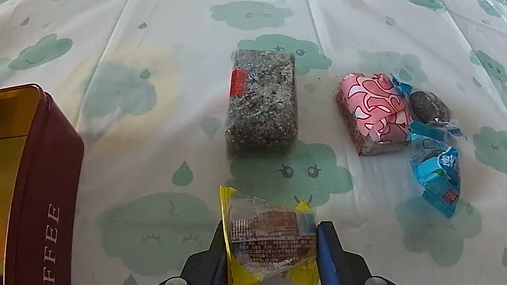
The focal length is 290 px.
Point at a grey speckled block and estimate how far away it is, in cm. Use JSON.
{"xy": [261, 121], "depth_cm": 14.1}
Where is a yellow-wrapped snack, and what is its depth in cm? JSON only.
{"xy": [269, 238], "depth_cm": 10.9}
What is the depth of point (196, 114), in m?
0.170
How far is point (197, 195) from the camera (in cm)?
14.6
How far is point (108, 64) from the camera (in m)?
0.182
